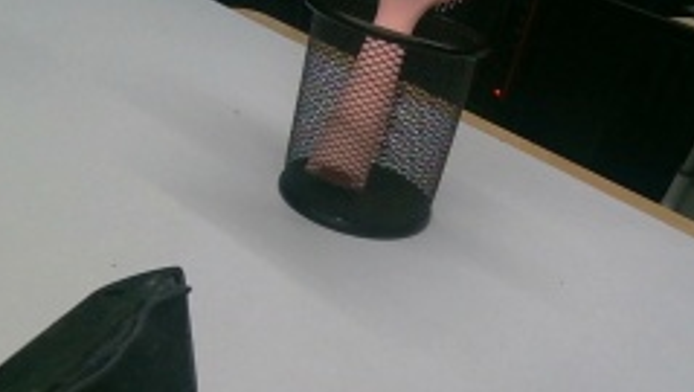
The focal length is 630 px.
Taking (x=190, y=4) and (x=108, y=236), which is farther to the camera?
(x=190, y=4)

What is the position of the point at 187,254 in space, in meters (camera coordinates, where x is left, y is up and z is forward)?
(0.065, -0.024, 0.266)

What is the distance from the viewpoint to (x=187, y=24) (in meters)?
0.579

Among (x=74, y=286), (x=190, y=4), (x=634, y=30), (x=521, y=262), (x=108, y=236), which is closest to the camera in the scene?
(x=74, y=286)

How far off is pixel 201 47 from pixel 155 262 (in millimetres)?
310

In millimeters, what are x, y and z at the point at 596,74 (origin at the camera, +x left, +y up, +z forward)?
(-700, 342, 1734)

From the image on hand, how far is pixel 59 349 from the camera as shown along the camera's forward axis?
6.7 centimetres

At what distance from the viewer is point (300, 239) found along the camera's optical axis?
296 mm

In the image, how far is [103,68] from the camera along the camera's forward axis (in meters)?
0.433

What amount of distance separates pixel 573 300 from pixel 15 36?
389 millimetres

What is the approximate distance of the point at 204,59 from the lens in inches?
19.84

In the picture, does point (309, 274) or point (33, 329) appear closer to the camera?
point (33, 329)

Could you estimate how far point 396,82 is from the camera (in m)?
0.280

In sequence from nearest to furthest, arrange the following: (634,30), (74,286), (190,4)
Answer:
(74,286)
(190,4)
(634,30)

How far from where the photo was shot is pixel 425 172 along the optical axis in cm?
30.8

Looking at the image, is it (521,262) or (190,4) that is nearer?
(521,262)

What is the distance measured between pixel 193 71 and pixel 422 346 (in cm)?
30.3

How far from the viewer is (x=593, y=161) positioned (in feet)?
5.752

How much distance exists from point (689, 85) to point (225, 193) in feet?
5.136

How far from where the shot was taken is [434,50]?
0.272 m

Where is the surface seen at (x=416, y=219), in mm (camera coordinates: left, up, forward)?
(-36, -12, 321)

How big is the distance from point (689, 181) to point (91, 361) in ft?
5.833

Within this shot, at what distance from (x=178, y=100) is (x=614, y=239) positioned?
0.939 feet
